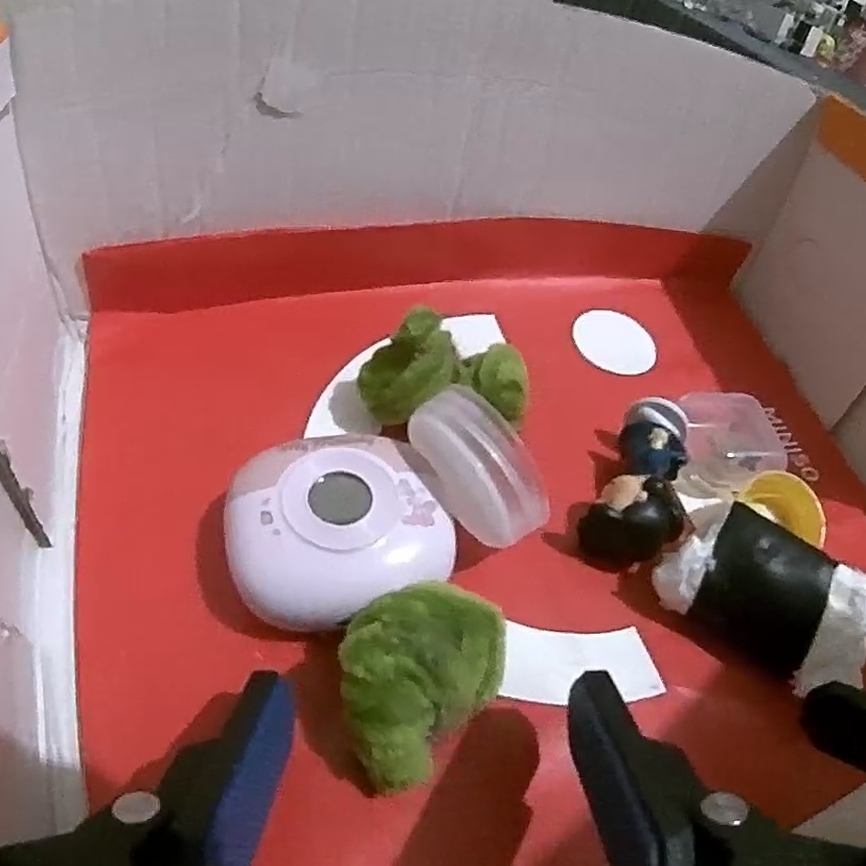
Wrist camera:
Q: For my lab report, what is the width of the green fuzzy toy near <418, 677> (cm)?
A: About 3.1 cm.
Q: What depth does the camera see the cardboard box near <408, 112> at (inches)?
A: About 6.5 in.
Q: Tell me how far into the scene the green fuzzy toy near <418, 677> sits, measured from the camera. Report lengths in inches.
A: About 4.5 in.
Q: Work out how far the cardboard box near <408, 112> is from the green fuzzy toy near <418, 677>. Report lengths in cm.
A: About 15.9 cm.
